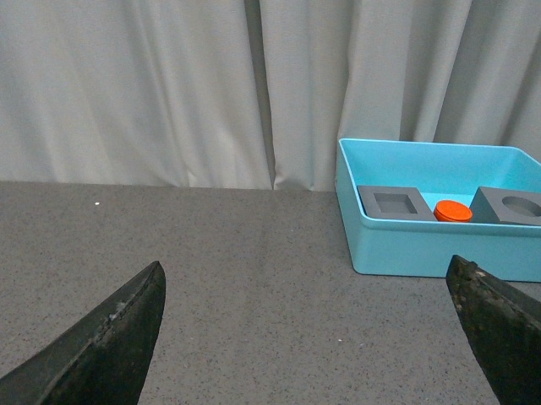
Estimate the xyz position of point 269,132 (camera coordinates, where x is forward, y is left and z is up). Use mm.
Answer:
(600, 1, 134)

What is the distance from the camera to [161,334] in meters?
0.38

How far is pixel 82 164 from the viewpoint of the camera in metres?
0.64

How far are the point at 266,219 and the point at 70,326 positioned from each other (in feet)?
1.02

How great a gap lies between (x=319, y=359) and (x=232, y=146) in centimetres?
39.2

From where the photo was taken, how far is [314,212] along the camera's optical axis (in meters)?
0.59

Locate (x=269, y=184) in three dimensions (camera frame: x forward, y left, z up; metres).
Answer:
(0.640, 0.001, 0.044)

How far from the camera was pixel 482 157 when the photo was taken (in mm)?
603

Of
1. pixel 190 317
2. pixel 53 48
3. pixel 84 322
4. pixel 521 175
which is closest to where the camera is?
pixel 84 322

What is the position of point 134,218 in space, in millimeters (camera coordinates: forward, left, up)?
(562, 225, -19)

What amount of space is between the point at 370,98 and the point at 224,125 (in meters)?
0.25

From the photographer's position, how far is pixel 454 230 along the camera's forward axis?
403 mm

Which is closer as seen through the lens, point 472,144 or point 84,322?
point 84,322

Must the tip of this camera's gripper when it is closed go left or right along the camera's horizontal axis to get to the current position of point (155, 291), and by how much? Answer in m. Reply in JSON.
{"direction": "left", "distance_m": 0.041}

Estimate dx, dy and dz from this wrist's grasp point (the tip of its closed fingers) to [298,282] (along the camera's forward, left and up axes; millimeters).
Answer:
(350, -28, -81)

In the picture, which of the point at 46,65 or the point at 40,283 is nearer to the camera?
the point at 40,283

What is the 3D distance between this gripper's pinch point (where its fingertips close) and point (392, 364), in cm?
31.7

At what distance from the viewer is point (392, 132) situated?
59.1cm

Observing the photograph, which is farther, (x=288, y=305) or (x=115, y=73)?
(x=115, y=73)

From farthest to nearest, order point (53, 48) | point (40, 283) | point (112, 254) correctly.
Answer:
point (53, 48), point (112, 254), point (40, 283)

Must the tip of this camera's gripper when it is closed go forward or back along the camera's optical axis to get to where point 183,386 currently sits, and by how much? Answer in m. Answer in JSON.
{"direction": "forward", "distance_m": 0.230}

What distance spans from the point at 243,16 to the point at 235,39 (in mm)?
34

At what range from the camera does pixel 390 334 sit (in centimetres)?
38.6

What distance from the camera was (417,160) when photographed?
0.61m

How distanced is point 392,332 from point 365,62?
1.289ft

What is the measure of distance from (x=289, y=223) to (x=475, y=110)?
0.37 m

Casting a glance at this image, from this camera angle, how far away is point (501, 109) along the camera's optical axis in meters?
0.59
